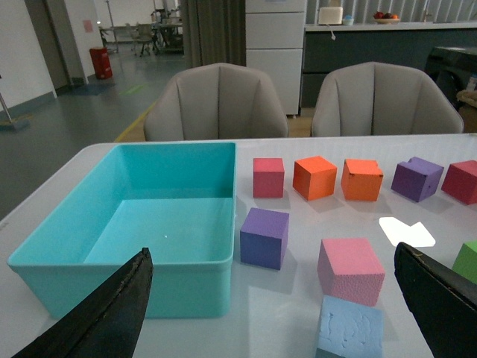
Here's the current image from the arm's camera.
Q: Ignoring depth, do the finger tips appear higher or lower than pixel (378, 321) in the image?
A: higher
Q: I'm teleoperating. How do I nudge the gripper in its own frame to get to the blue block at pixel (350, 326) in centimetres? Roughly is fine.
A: right by 10 cm, then down by 19 cm, then forward by 10 cm
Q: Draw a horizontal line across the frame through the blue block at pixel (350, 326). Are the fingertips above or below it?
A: above
